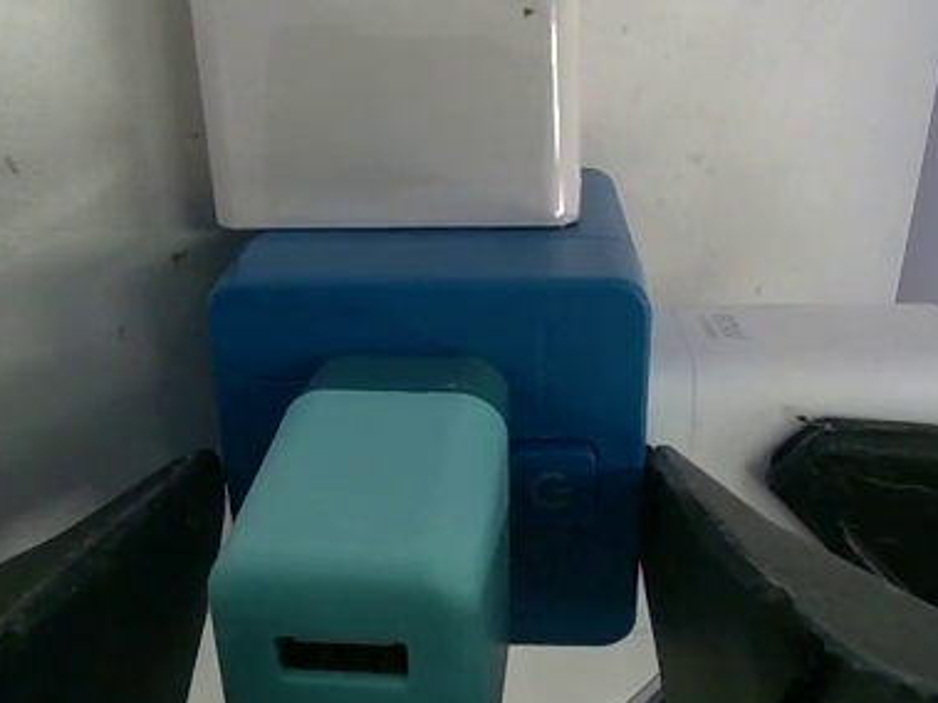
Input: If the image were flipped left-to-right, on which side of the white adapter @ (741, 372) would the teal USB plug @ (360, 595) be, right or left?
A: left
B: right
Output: B
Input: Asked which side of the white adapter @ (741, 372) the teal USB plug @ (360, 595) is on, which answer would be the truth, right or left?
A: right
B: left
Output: B
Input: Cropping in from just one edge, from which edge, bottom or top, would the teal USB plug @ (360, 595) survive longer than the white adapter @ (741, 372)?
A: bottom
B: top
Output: B
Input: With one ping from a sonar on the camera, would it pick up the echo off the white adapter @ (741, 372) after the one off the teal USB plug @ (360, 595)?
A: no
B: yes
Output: B
